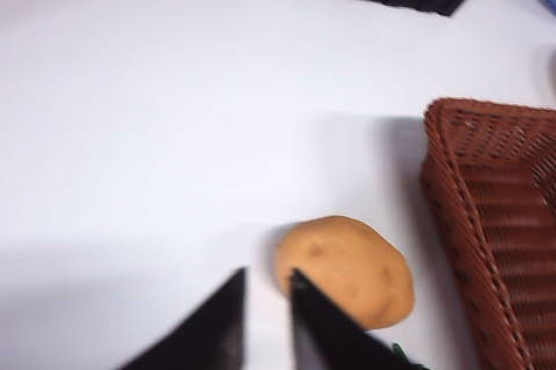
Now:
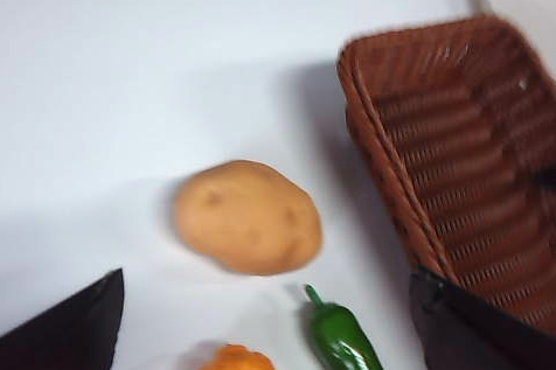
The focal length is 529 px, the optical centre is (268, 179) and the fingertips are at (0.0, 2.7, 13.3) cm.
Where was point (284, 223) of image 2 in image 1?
[380, 280]
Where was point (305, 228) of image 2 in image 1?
[399, 286]
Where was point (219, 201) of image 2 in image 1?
[321, 253]
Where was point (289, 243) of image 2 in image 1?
[384, 299]
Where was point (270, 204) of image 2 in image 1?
[368, 261]
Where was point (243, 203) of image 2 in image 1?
[344, 258]
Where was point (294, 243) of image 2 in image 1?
[389, 300]
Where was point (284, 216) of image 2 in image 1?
[381, 273]
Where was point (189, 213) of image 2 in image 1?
[293, 261]
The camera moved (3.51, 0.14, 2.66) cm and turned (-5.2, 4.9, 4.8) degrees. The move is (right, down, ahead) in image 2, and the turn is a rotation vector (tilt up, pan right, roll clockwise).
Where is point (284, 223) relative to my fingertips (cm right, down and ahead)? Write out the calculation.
In image 1: (380, 280)
Lens distortion: small
Corrected for the turn = (380, 280) rotated by (5.2, -4.9, -4.8) degrees = (338, 222)
Shift in x = 338 - 284 = 54 px
Pixels from centre = 338 - 268 = 70 px
Depth = (focal length × move right - pixels from centre × move ahead) / shift = (529 × 3.51 - 70 × 2.66) / 54 = (1856.79 - 186.2) / 54 = 1670.59 / 54 = 30.9 cm
Right of the camera = (x - centre x) × depth / focal length = (284 - 268) × 30.9 / 529 = 0.9 cm
Down from the camera = (y - centre y) × depth / focal length = (223 - 179) × 30.9 / 529 = 2.6 cm
Offset = (right, down, depth) - fingertips = (0.9, 2.6, 30.9) - (0.0, 2.7, 13.3) = (0.9, -0.1, 17.6) cm
Between the fingers? no
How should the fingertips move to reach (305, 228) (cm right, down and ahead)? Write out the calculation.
In image 1: (399, 286)
Lens distortion: small
Corrected for the turn = (399, 286) rotated by (5.2, -4.9, -4.8) degrees = (357, 226)
Shift in x = 357 - 305 = 52 px
Pixels from centre = 357 - 268 = 89 px
Depth = (focal length × move right - pixels from centre × move ahead) / shift = (529 × 3.51 - 89 × 2.66) / 52 = (1856.79 - 236.74) / 52 = 1620.05 / 52 = 31.2 cm
Right of the camera = (x - centre x) × depth / focal length = (305 - 268) × 31.2 / 529 = 2.2 cm
Down from the camera = (y - centre y) × depth / focal length = (228 - 179) × 31.2 / 529 = 2.9 cm
Offset = (right, down, depth) - fingertips = (2.2, 2.9, 31.2) - (0.0, 2.7, 13.3) = (2.2, 0.2, 17.9) cm
Between the fingers? no
